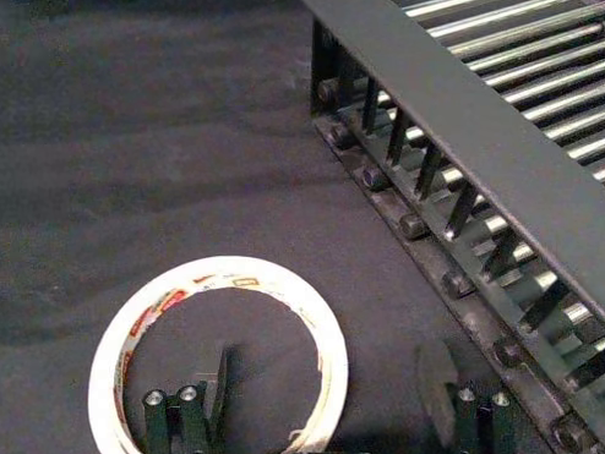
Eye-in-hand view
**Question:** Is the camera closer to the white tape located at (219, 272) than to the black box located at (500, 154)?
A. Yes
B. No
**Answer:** B

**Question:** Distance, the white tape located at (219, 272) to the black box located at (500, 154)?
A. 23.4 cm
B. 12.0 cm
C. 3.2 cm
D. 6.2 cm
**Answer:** B

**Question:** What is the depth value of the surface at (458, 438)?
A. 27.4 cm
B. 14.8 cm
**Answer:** B

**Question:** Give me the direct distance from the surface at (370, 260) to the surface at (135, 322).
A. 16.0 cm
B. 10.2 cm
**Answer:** B

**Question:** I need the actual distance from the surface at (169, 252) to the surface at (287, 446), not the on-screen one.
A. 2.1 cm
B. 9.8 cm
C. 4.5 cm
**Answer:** B

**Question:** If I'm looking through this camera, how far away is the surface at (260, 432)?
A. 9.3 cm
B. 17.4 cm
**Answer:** B

